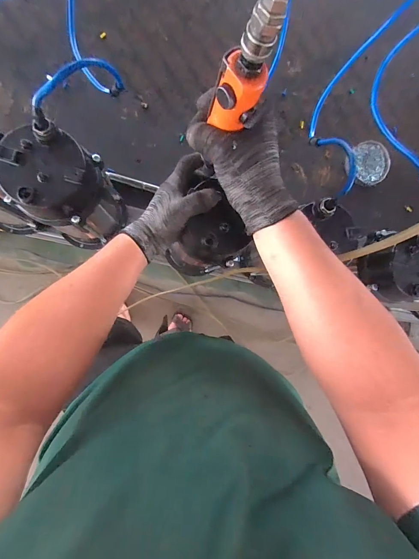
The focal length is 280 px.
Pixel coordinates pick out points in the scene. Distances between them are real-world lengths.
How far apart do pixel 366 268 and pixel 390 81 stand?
59.4cm

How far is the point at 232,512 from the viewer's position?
197 mm

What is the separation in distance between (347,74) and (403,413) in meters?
0.775

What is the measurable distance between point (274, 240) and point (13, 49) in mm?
681

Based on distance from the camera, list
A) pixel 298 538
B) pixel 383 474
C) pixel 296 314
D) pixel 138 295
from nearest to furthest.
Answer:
pixel 298 538, pixel 383 474, pixel 296 314, pixel 138 295

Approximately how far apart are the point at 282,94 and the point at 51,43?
0.520m

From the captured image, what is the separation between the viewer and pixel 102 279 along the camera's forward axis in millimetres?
325

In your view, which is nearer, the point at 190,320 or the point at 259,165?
the point at 259,165

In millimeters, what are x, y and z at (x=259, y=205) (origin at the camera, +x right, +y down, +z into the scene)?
(53, -79, 305)

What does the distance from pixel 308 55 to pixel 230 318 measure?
99.5 cm

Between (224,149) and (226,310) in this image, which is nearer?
(224,149)

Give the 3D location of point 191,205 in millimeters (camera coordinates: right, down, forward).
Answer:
(-24, -95, 368)

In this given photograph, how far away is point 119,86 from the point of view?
0.397 metres

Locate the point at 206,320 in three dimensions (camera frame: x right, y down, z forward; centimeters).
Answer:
(-1.4, 20.2, 139.6)

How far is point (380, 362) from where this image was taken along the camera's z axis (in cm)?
26.8

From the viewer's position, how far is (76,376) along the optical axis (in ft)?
0.973

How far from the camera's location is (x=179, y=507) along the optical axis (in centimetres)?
19.3

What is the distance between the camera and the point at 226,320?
1368 mm

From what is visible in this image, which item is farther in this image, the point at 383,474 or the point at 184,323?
the point at 184,323

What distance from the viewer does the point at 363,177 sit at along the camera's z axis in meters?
0.701

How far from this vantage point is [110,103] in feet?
2.003

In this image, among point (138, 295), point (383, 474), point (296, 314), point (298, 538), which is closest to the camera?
point (298, 538)

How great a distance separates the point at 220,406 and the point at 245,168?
241 millimetres
